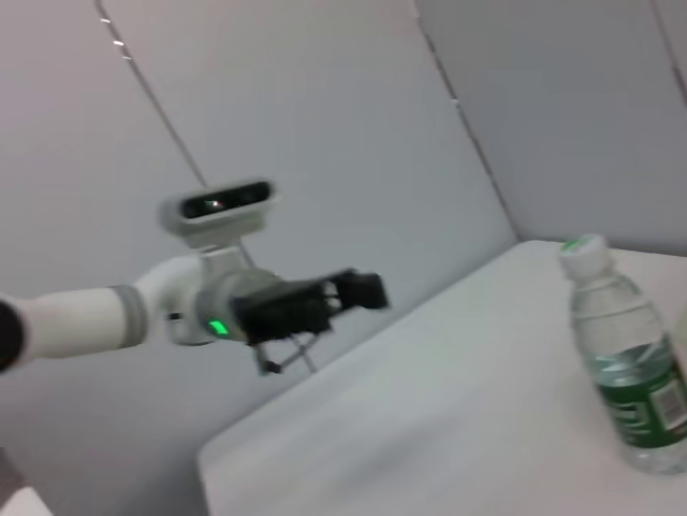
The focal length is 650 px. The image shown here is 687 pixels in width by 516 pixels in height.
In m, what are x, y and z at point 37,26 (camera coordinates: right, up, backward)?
(-0.381, 0.283, -0.797)

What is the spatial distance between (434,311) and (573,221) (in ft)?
0.770

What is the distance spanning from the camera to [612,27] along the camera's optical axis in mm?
679

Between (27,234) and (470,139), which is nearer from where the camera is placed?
(27,234)

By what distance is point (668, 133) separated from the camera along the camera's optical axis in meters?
0.694

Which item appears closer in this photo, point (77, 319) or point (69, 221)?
point (77, 319)

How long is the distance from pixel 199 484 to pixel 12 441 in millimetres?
253

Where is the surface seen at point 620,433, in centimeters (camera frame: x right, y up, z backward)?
(19.6, -12.6, -47.5)

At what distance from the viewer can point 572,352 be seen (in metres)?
0.677

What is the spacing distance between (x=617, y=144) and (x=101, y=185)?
0.640m

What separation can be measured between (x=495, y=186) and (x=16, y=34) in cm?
70.5

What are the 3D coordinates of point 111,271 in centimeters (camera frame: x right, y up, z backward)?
(-31.6, -1.6, -86.2)

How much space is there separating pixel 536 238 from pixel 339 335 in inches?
13.71

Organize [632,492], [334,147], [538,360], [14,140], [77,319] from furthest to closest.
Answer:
[334,147]
[14,140]
[538,360]
[77,319]
[632,492]

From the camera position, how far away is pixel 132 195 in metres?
0.860

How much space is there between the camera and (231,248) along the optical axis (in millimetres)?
558

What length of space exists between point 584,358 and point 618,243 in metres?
0.453

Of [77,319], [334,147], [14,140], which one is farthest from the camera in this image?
[334,147]

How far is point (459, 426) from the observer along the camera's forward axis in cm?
65.2

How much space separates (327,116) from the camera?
944 mm

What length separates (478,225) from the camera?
105.0 cm

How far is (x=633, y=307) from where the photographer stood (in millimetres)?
440

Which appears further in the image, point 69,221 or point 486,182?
point 486,182
